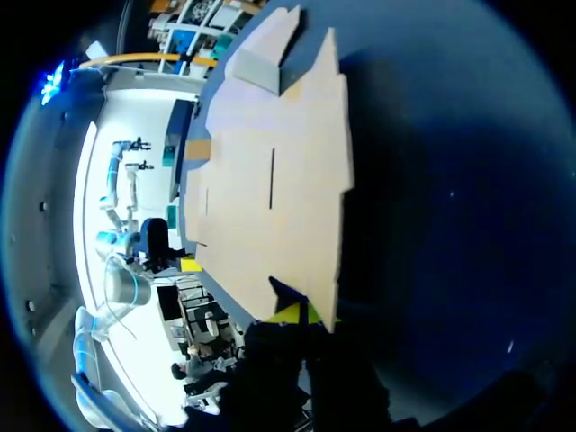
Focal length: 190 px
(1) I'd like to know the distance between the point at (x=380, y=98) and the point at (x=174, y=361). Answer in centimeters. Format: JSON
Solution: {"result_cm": 423.7}
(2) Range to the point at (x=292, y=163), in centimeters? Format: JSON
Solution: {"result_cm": 11.0}
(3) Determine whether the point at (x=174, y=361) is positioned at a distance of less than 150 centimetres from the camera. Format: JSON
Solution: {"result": false}
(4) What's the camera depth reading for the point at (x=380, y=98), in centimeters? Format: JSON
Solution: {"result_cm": 6.6}
